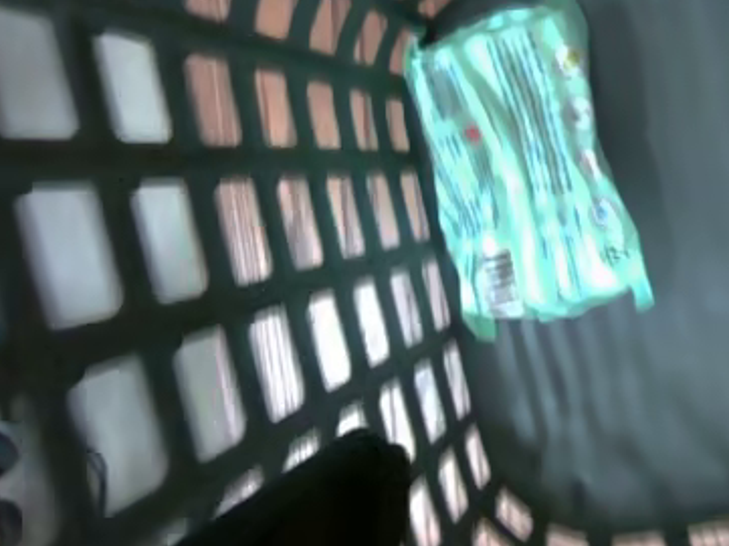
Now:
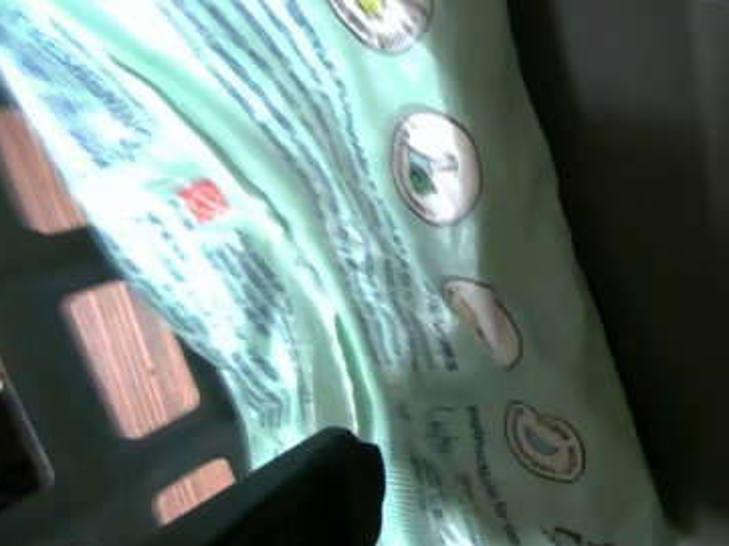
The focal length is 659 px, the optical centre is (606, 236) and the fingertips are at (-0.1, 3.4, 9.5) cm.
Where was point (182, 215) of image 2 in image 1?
[463, 140]
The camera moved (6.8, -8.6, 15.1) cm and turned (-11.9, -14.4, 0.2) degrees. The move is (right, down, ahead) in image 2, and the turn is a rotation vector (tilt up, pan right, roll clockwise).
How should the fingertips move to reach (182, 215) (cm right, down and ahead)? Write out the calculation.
In image 1: (463, 140)
Lens distortion: small
With the camera's turn undone = (463, 140) rotated by (11.9, 14.4, -0.2) degrees = (628, -3)
Shift in x = 628 - 182 = 446 px
Pixels from centre = 628 - 606 = 22 px
Depth = (focal length * move right - pixels from centre * move ahead) / shift = (659 * 6.8 - 22 * 15.1) / 446 = (4481.2 - 332.2) / 446 = 4149 / 446 = 9.3 cm
Right of the camera = (x - centre x) * depth / focal length = (182 - 606) * 9.3 / 659 = -6.0 cm
Down from the camera = (y - centre y) * depth / focal length = (215 - 236) * 9.3 / 659 = -0.3 cm
Offset = (right, down, depth) - fingertips = (-6.0, -0.3, 9.3) - (-0.1, 3.4, 9.5) = (-5.9, -3.7, -0.2) cm
Between the fingers? no
